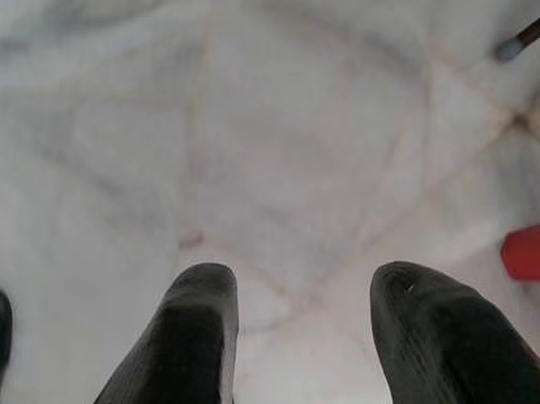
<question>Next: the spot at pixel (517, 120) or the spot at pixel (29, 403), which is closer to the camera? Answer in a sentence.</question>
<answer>I'd say the spot at pixel (29, 403).</answer>
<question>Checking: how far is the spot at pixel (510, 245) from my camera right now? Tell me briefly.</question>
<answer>About 0.696 metres.</answer>
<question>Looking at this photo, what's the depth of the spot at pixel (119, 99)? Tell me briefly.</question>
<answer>Roughly 0.680 metres from the viewpoint.</answer>
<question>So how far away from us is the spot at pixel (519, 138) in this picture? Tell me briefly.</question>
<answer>Maybe 0.738 metres.</answer>
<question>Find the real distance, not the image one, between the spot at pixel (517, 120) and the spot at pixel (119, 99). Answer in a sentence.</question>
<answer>They're about 0.526 metres apart.</answer>
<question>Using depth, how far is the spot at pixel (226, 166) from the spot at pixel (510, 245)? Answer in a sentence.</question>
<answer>It comes to 0.375 metres.</answer>
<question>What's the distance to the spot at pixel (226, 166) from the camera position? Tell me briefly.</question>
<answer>0.681 metres or so.</answer>
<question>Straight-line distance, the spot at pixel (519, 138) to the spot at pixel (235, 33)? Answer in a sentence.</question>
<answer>I'd say 0.402 metres.</answer>
